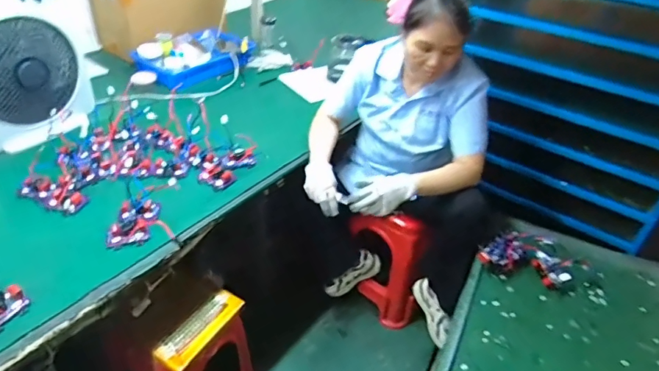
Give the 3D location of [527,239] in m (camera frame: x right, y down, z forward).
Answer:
(0.558, 0.153, 1.345)

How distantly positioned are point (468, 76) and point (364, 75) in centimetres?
31.7

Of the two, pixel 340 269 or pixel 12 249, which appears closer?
pixel 12 249

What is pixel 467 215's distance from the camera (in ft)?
4.34

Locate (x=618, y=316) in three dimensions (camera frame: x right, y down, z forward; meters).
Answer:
(0.723, 0.330, 1.212)

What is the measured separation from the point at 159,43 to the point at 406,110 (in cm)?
109.8

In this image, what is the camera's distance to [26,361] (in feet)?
2.79

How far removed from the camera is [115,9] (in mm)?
1876

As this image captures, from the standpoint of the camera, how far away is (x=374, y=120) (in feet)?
4.76

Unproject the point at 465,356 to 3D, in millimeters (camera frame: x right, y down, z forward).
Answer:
(304, 387, 1068)

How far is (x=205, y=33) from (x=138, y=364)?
153.9 cm

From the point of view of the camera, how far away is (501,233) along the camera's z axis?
4.387 ft

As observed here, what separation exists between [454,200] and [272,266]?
0.89 metres

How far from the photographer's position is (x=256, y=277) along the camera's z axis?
2.03m

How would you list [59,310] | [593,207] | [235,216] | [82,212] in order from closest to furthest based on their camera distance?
[59,310] → [82,212] → [593,207] → [235,216]

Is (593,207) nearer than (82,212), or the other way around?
(82,212)

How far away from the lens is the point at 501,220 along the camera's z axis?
1401mm

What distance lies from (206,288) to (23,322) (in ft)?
1.54

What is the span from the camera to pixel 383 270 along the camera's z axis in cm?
173.3

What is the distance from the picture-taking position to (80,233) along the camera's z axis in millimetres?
1088

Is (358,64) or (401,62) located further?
(358,64)

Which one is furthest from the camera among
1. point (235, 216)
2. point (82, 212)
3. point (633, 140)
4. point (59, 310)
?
point (235, 216)

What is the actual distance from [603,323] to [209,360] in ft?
3.36
